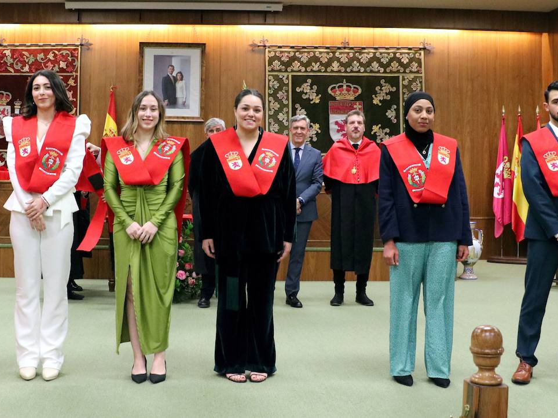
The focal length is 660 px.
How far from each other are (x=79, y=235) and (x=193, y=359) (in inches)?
99.2

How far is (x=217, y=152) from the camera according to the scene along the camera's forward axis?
10.4 feet

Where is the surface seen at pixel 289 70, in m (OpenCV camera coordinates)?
(0.15, -1.96, 9.37)

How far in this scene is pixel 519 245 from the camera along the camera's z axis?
9.67 m

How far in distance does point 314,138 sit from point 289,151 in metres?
6.15

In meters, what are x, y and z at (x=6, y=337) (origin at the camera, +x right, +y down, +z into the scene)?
(-1.71, 0.81, 4.06)

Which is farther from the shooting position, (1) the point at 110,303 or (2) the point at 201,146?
(1) the point at 110,303

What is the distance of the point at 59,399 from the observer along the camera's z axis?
2.85m

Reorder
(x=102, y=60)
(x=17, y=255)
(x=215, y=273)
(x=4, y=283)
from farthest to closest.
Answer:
(x=102, y=60), (x=4, y=283), (x=215, y=273), (x=17, y=255)

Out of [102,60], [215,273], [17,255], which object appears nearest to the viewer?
[17,255]

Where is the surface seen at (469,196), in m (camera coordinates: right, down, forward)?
(2.72, -0.18, 9.65)

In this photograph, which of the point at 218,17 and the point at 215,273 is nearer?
the point at 215,273

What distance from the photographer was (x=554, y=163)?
3.34m

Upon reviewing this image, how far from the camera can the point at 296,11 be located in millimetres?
9429

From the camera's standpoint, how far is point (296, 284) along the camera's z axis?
558cm

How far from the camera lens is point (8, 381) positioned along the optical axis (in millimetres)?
3094

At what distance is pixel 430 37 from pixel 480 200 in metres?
2.45

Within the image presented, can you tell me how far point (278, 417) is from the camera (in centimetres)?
268

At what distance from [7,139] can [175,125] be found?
6177 mm

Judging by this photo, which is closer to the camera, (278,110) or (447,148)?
(447,148)

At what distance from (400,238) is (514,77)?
7.46 m

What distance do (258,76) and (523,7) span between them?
12.8ft

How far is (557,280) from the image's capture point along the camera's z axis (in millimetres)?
7166
